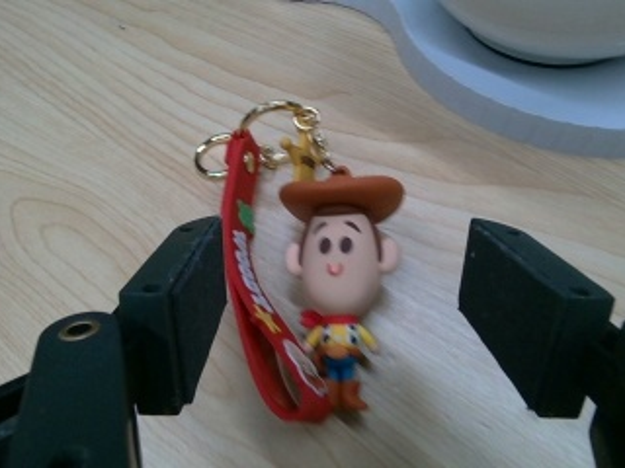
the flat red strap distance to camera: 129 millimeters
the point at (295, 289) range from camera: 146 millimeters
